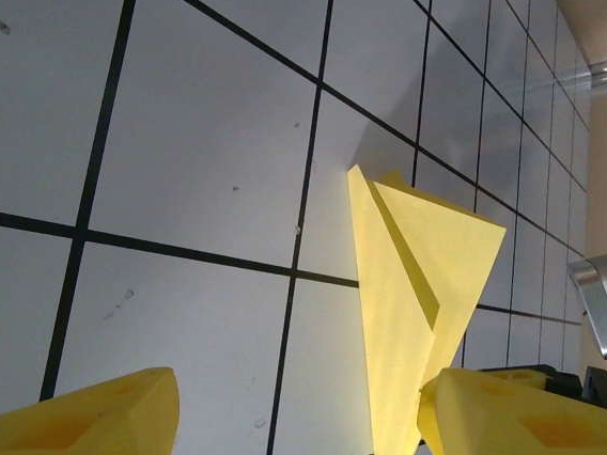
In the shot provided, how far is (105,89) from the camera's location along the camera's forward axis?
0.476ft

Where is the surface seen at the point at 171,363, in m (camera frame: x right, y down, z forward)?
(-0.051, 0.052, 0.161)

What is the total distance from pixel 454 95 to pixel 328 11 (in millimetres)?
149

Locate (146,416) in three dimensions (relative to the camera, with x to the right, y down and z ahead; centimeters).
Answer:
(-2.9, 3.5, 7.6)

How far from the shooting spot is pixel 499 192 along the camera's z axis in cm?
39.8

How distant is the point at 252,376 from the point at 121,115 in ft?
0.397

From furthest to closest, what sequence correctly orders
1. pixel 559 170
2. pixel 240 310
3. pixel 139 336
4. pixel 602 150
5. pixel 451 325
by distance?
pixel 602 150, pixel 559 170, pixel 451 325, pixel 240 310, pixel 139 336

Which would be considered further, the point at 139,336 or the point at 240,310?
the point at 240,310

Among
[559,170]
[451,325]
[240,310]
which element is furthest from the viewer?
[559,170]

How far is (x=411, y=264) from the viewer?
227 millimetres

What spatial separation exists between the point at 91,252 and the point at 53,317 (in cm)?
2.3

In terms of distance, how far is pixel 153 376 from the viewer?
0.083m

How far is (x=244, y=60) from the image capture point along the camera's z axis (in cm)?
18.8

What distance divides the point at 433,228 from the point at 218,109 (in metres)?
0.127

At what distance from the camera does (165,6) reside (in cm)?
16.1

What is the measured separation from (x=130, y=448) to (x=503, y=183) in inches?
16.11

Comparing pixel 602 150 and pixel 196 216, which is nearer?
pixel 196 216

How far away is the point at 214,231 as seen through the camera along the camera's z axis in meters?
0.175

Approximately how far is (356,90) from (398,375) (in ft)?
0.535

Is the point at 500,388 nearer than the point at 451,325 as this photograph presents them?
Yes

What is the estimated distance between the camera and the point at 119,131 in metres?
0.148

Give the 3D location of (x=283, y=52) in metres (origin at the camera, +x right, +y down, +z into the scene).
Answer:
(-0.010, -0.084, 0.205)

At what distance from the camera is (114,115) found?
0.147 m
